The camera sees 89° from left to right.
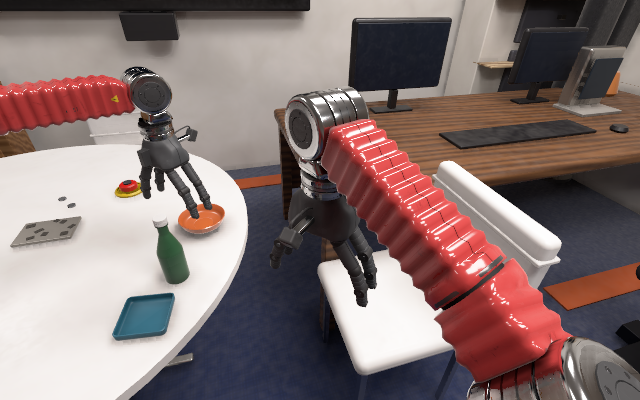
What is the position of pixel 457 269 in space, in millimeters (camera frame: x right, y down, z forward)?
(108, 54, 255)

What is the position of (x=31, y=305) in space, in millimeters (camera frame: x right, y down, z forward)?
(-636, 232, 715)

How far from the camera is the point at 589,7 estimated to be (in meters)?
2.101

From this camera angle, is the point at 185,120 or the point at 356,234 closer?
the point at 356,234

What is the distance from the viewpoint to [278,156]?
2.880 meters

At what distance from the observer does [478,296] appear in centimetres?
24.3

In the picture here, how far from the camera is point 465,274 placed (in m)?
0.250

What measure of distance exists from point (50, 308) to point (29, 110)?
0.466 m

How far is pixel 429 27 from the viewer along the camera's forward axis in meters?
1.641

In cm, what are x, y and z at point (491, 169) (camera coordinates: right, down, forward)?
(68.2, -12.1, 129.1)

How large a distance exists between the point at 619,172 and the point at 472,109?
58.86 inches

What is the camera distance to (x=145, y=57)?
7.211 ft

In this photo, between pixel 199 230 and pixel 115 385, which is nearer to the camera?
pixel 115 385

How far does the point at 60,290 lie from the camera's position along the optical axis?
0.751 m

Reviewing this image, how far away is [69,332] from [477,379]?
2.517ft

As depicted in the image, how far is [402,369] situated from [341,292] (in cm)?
55.9

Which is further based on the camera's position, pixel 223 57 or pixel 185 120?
pixel 185 120

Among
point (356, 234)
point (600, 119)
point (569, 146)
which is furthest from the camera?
point (600, 119)

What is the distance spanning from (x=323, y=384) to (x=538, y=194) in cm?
227.1

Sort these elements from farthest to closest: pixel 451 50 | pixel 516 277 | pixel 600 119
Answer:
1. pixel 451 50
2. pixel 600 119
3. pixel 516 277

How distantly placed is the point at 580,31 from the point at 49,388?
2691 millimetres

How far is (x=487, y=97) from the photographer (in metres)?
2.129

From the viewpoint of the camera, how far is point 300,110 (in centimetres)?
33.4
